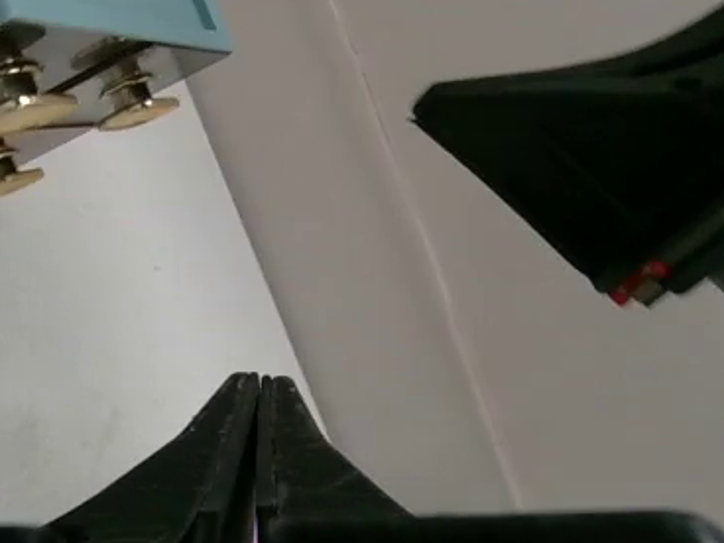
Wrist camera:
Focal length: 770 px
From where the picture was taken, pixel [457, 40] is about 628 mm away.
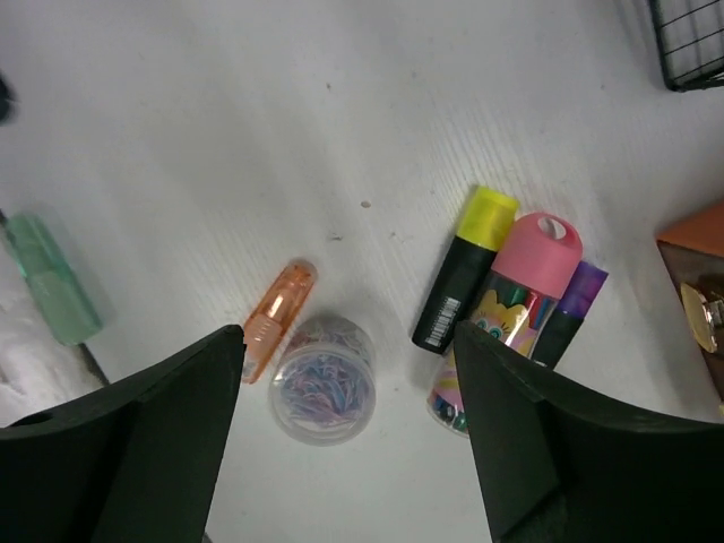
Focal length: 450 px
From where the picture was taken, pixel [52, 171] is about 267 mm away.
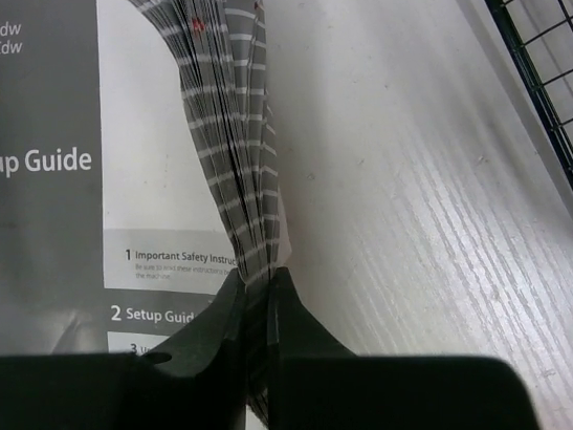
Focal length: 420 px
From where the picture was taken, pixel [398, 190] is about 156 mm away.
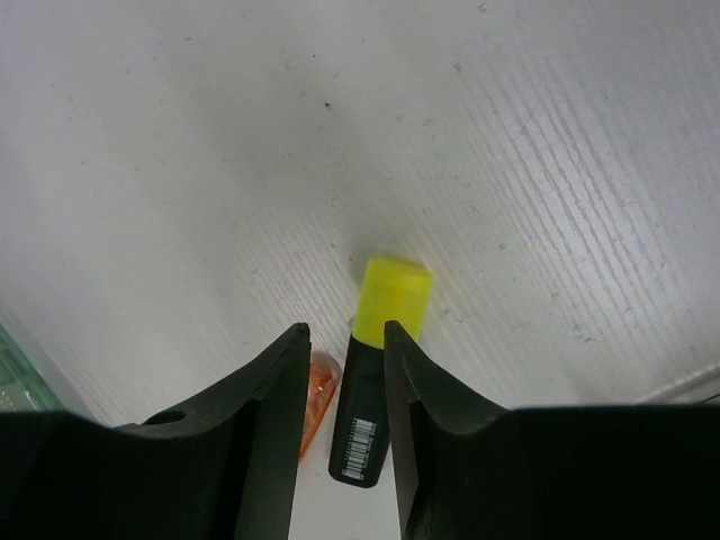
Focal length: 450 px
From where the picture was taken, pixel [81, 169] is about 187 mm away.
